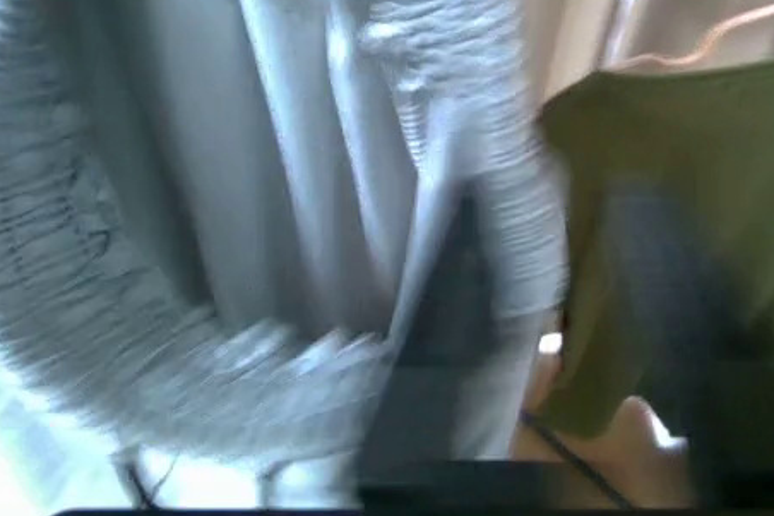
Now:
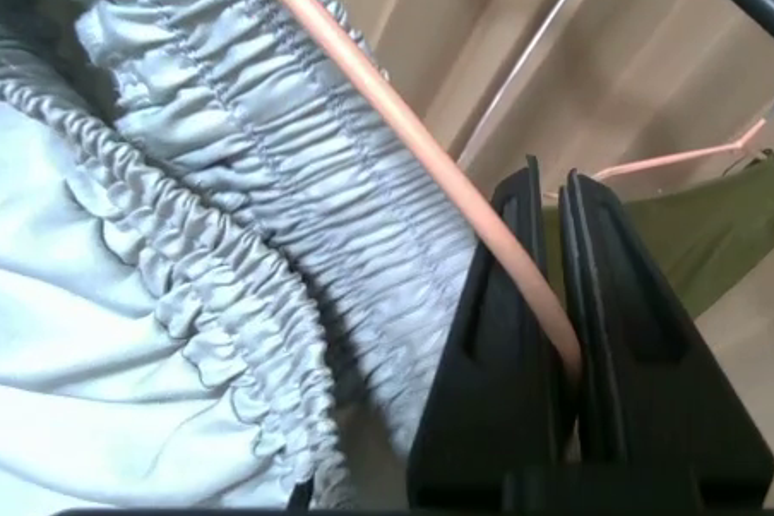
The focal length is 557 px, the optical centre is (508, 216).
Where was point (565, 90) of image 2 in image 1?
[684, 8]
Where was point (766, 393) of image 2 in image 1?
out of view
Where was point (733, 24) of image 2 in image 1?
out of view
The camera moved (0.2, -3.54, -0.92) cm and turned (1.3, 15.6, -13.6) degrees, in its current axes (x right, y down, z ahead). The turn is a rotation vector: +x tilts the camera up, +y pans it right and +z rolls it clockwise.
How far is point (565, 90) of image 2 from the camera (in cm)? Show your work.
Same point in image 1: (684, 8)
Lens distortion: small
Without the rotation = (684, 8) rotated by (-1.3, -15.6, 13.6) degrees = (567, 60)
Parallax in y = 60 - 90 = -30 px
Pixels from centre = 60 - 216 = -156 px
Depth = (focal length * move down - pixels from centre * move ahead) / parallax = (557 * (-3.54) - (-156) * (-0.92)) / (-30) = (-1971.78 - 143.52) / (-30) = -2115.3 / (-30) = 70.5 cm
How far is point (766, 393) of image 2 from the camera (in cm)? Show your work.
Same point in image 1: out of view, so can't triangulate
Depth by eye ~ 75.5 cm
